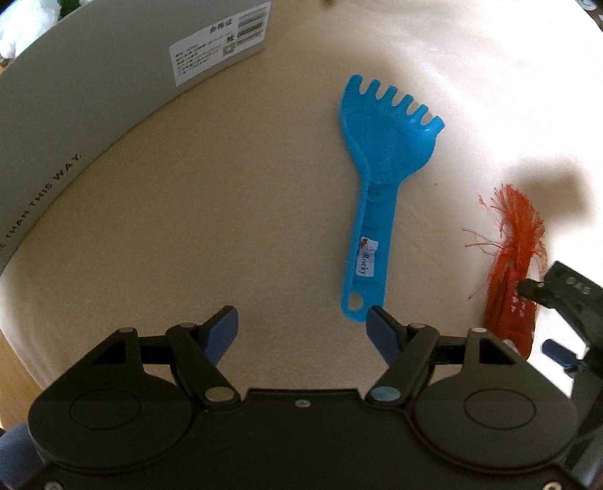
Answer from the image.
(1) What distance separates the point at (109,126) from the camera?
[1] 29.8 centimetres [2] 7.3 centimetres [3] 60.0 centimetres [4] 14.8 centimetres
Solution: [4] 14.8 centimetres
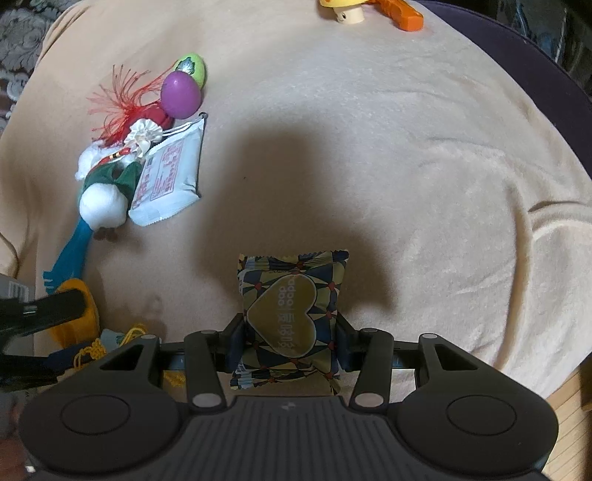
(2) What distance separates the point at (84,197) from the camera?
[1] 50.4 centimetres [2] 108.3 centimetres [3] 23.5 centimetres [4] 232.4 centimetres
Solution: [3] 23.5 centimetres
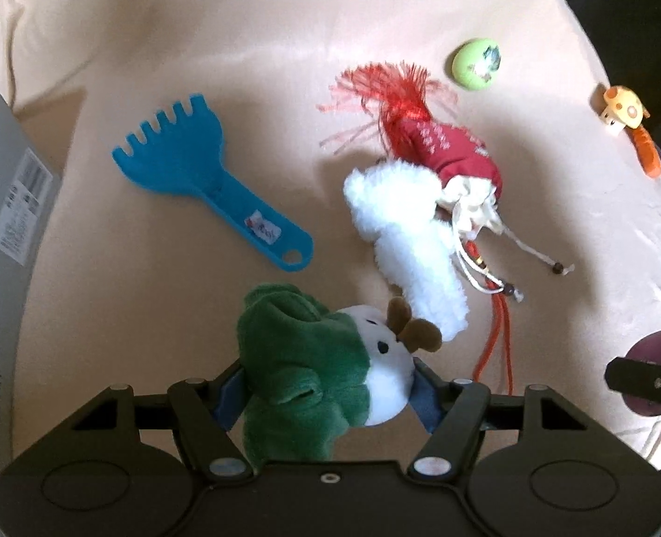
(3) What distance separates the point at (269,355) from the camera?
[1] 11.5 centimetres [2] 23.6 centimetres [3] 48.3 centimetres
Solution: [1] 11.5 centimetres
